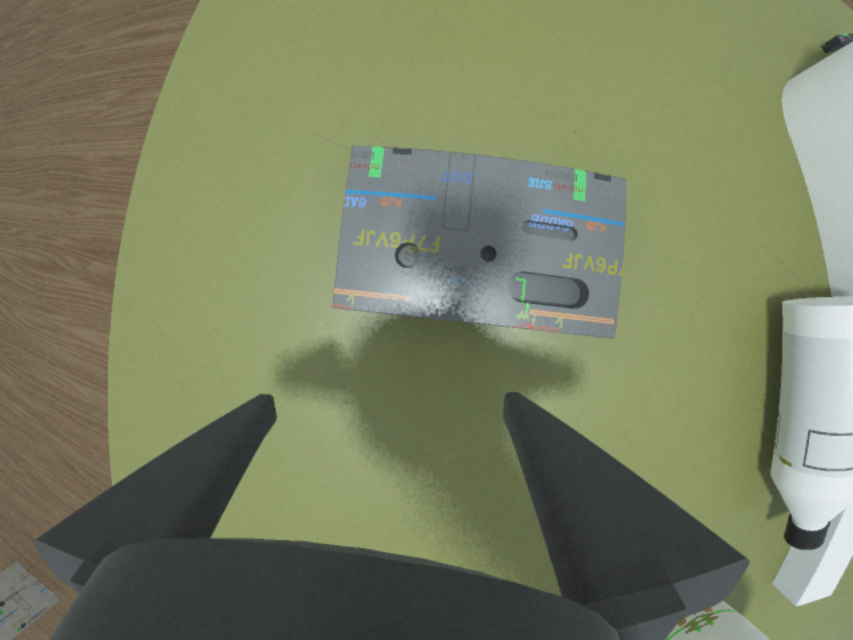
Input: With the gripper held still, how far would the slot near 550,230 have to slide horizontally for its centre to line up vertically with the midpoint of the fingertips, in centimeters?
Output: 8
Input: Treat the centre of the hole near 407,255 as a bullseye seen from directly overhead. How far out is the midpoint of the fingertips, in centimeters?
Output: 5
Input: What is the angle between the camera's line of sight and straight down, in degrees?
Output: 5
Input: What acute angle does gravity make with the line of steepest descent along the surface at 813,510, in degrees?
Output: 30
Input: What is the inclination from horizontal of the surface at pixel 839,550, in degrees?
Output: 0
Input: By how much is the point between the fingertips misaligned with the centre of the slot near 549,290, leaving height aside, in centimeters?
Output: 7
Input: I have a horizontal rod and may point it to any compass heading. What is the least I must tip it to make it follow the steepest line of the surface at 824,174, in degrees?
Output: 90
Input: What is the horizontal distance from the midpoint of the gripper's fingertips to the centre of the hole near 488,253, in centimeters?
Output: 6
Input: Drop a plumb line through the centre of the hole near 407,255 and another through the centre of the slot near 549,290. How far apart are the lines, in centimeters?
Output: 6
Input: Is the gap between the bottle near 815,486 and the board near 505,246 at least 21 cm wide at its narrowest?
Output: No.
